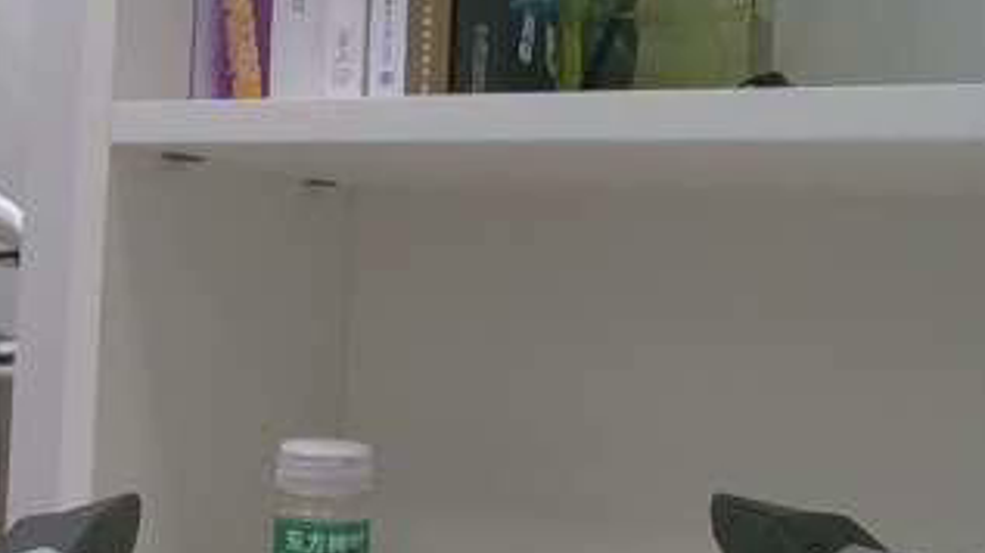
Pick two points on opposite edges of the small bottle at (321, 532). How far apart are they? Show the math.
True size: about 4.0 cm
Opposite edges: (275, 528), (371, 538)
Size in the image = sqrt((371 - 275)^2 + (538 - 528)^2) = 97 px
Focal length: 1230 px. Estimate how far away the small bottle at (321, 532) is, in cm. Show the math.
Distance = focal length * true size / size in the image = 1230 * 4.0 / 97 = 50.7 cm
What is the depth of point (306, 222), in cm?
69.3
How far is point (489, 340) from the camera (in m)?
0.702
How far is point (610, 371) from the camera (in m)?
0.671
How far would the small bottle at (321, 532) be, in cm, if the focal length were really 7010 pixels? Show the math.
Distance = focal length * true size / size in the image = 7010 * 4.0 / 97 = 289.1 cm
